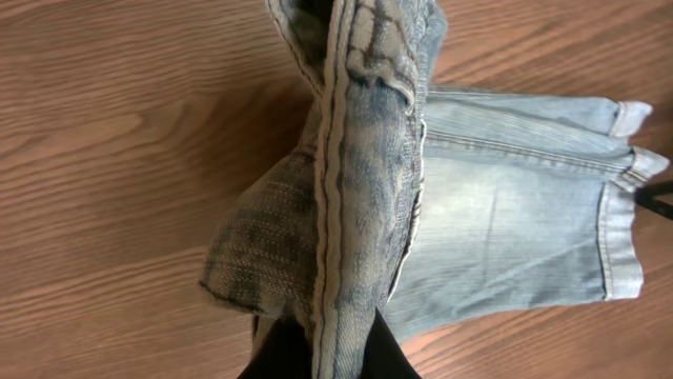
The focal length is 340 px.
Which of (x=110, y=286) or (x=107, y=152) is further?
(x=110, y=286)

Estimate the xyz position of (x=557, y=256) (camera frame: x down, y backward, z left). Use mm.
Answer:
(68, -354, -230)

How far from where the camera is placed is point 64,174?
274 millimetres

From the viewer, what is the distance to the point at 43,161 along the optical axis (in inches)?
10.63

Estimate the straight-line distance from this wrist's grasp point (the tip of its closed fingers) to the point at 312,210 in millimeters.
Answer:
29

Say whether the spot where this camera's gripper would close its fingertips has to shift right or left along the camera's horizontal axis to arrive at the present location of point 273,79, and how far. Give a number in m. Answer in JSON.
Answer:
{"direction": "left", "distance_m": 0.051}

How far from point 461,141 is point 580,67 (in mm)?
141

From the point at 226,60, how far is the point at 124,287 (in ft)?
0.719

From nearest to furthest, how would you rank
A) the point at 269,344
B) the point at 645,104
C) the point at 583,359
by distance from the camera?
1. the point at 269,344
2. the point at 645,104
3. the point at 583,359

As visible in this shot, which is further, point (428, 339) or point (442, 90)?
point (428, 339)

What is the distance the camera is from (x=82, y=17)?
0.822 ft

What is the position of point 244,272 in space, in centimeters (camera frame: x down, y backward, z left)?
(2.2, -9.2, 2.5)

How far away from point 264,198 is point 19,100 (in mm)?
283

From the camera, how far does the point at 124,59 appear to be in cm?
26.1

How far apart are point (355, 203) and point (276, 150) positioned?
22.5 centimetres

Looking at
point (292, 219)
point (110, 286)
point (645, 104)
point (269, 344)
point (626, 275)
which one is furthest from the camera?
point (626, 275)

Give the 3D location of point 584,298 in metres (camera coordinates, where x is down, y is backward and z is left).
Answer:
(0.116, -0.363, -0.265)

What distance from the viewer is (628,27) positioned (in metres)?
0.314

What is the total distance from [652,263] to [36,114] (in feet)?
2.042

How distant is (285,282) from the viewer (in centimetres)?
8.8

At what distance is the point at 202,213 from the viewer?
11.74 inches

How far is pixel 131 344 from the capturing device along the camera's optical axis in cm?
31.8

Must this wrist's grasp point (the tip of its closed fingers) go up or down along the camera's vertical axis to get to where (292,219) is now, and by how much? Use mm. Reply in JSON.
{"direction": "up", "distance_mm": 26}

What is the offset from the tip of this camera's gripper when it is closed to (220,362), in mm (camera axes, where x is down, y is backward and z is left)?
(136, -241, 115)

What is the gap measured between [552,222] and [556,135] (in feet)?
0.299

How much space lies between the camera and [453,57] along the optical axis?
0.297 m

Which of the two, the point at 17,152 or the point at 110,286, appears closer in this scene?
the point at 17,152
